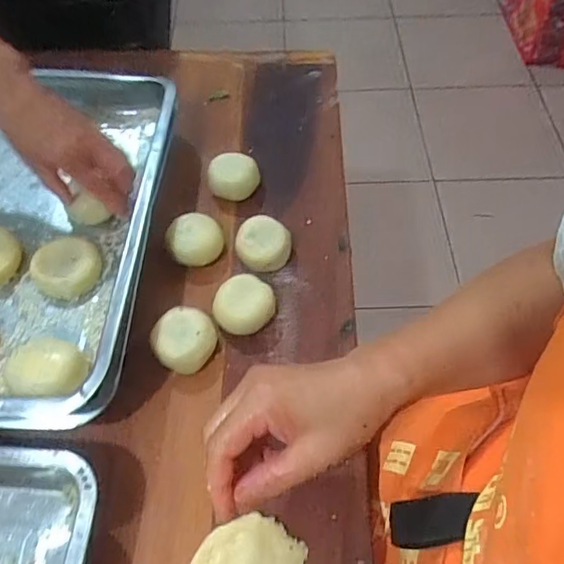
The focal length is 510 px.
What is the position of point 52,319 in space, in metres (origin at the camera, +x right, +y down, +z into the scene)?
(-0.202, 0.033, 0.449)

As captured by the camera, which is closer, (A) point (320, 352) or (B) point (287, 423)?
(B) point (287, 423)

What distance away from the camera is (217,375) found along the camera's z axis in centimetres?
44.8

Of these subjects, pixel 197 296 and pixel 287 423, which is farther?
pixel 197 296

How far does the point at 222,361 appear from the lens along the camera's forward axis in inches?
17.81

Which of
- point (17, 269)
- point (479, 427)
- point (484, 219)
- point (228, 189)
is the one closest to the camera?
point (479, 427)

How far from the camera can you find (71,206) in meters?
0.499

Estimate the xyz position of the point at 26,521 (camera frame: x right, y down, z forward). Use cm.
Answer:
(-19.1, 17.8, 38.1)

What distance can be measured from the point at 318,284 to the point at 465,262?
1.445 m

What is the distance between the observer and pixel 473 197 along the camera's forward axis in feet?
4.971

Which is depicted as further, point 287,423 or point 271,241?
point 271,241

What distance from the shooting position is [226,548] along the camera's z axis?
0.373 m

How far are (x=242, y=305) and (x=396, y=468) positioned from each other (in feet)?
0.632

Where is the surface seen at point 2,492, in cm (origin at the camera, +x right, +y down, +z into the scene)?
(-21.3, 16.1, 38.9)

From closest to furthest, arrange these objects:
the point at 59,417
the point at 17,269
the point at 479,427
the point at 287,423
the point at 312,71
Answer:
the point at 287,423 → the point at 59,417 → the point at 479,427 → the point at 17,269 → the point at 312,71

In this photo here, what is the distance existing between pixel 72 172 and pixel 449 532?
1.392 feet

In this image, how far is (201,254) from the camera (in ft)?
1.663

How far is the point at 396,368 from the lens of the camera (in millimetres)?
344

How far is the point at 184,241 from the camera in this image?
0.508 meters

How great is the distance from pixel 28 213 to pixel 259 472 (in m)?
0.371

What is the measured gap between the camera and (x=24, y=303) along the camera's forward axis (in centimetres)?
46.0

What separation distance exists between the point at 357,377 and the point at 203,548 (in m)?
0.176

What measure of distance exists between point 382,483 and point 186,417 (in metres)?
0.176
